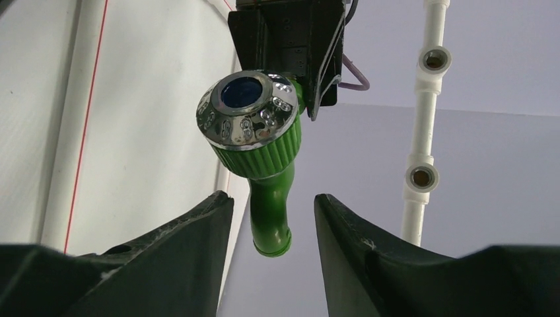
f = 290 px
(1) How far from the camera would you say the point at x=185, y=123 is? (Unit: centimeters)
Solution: about 49.9cm
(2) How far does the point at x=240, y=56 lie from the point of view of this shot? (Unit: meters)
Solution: about 0.184m
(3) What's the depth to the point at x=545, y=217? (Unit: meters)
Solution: about 0.709m
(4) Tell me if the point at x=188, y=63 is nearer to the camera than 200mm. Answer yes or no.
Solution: no
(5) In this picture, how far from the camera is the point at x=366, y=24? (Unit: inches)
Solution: about 27.0in
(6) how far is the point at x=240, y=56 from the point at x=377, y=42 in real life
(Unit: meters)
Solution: about 0.652m
